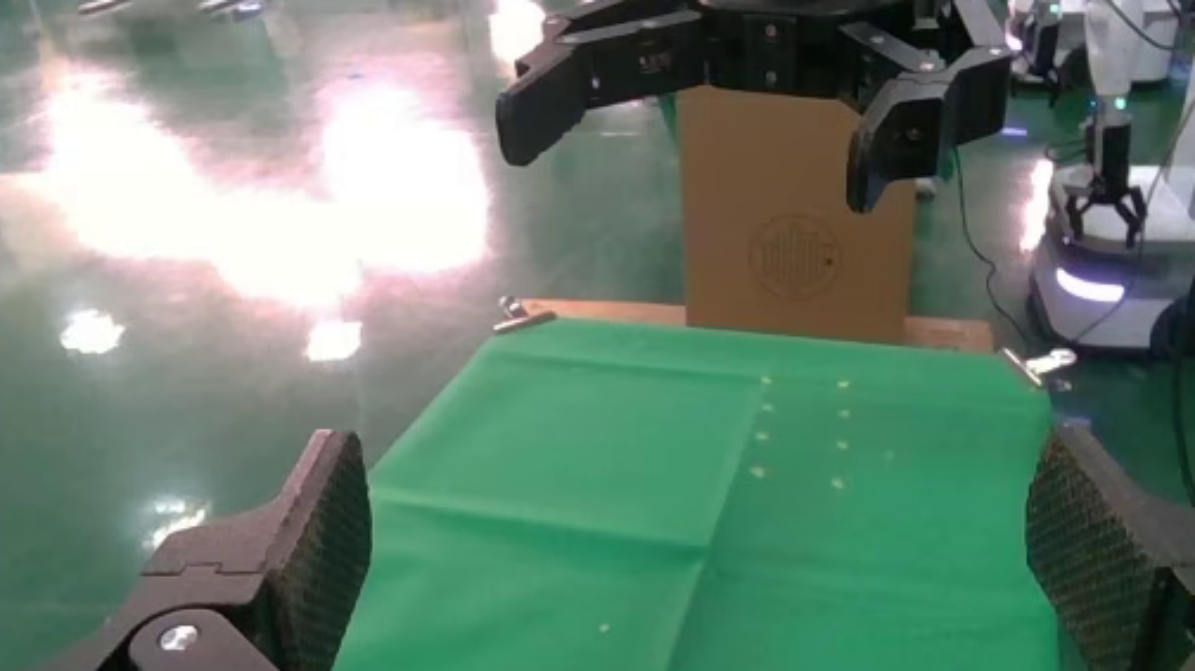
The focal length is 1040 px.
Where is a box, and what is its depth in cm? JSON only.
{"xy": [800, 264], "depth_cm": 167.7}
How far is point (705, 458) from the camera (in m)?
0.91
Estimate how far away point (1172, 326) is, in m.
1.93
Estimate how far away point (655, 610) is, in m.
0.77
